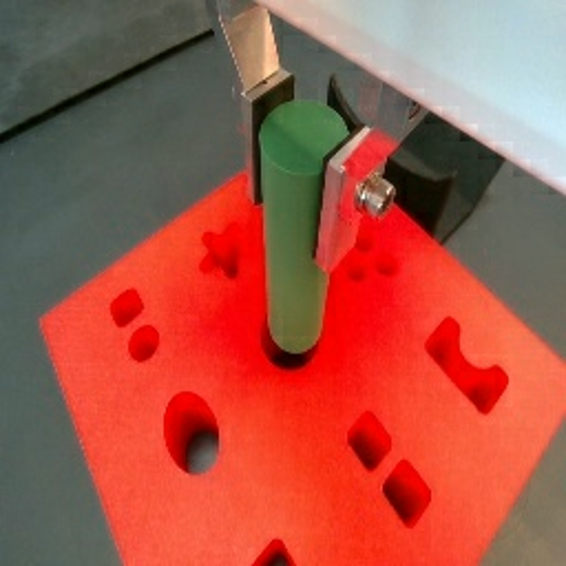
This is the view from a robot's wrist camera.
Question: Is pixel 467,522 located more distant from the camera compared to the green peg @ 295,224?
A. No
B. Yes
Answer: B

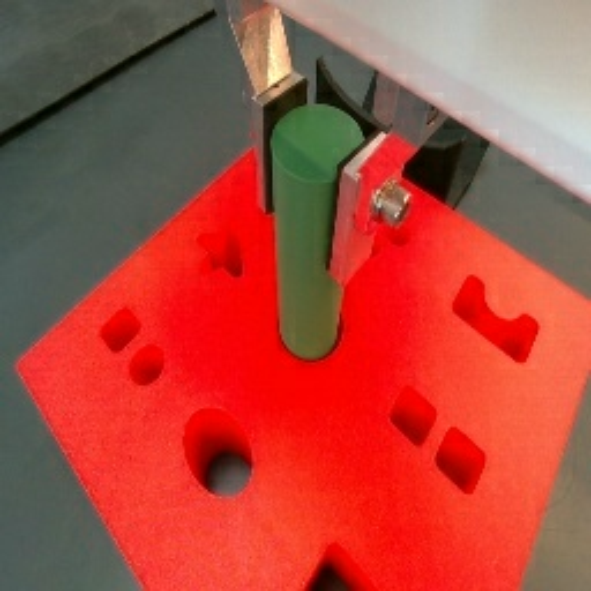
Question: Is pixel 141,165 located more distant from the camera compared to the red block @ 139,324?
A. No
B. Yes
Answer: B

